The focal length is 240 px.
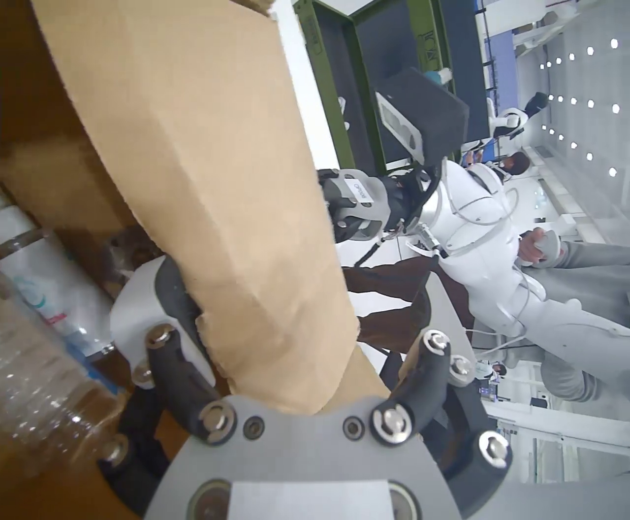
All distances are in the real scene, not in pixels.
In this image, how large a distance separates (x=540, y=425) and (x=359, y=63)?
6179mm

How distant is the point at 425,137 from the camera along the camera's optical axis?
0.15 meters

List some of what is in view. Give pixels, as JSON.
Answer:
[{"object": "plastic bottle", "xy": [44, 394]}]

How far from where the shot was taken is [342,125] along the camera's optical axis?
0.82 metres

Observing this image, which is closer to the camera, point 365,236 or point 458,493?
point 458,493

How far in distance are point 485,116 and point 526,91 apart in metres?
4.72

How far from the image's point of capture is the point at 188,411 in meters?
0.06

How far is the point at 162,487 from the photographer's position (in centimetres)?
4.8

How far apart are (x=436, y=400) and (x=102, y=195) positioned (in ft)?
0.83

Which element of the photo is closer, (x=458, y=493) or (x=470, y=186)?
(x=458, y=493)

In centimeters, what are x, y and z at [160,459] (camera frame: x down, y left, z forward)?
(5.8, 4.4, 6.5)

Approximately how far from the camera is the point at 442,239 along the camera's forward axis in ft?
0.91

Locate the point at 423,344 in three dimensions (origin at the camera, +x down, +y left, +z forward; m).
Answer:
(0.029, -0.041, 0.083)

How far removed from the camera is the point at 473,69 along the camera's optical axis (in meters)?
0.92

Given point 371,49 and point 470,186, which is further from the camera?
point 371,49

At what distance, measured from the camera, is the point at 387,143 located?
109.6 cm

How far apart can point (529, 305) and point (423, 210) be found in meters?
0.35

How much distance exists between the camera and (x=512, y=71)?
3266 millimetres
